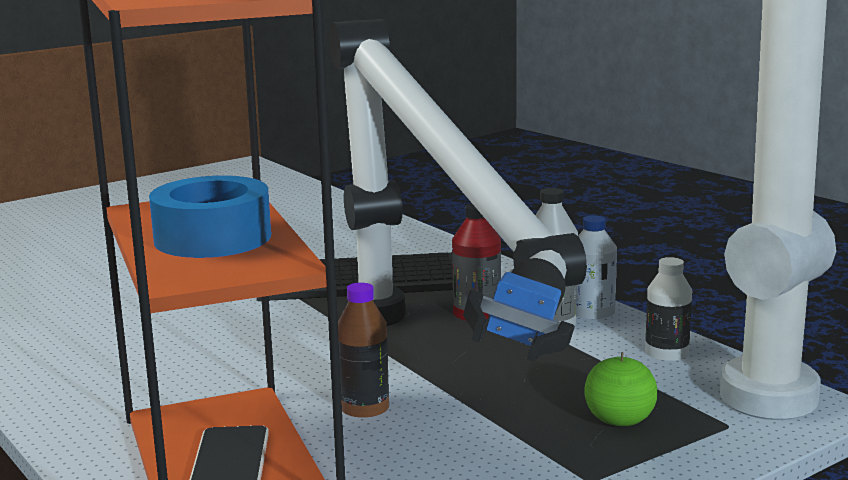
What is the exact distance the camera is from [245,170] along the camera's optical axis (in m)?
2.384

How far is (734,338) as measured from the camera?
139.89 inches

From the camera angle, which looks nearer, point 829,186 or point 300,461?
point 300,461

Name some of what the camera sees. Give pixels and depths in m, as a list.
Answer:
- bottle [363,354]: 1.336 m

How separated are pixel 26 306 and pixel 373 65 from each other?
0.632 m

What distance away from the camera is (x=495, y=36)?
232.01 inches

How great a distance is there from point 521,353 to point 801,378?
348 mm

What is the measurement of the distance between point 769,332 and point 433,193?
12.319ft

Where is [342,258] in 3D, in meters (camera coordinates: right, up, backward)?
(-0.125, -0.028, -1.825)

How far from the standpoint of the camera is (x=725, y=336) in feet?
11.708

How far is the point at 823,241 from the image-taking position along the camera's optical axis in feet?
4.284

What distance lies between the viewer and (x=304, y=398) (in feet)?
4.630

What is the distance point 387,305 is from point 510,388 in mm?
250

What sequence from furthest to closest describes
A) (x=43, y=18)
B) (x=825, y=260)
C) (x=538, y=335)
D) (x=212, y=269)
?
(x=43, y=18), (x=825, y=260), (x=538, y=335), (x=212, y=269)

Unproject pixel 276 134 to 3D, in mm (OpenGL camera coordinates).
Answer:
(-641, 458, -5156)

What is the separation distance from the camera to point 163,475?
106.9cm

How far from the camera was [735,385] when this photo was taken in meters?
1.348

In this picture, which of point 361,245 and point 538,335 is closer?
point 538,335
